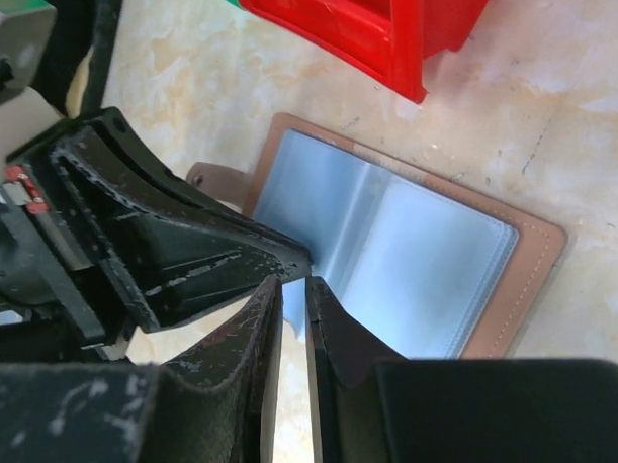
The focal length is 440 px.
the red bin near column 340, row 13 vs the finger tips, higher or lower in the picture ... higher
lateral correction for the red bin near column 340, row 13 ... right
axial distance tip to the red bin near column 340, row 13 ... 93 mm
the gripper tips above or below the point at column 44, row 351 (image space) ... above
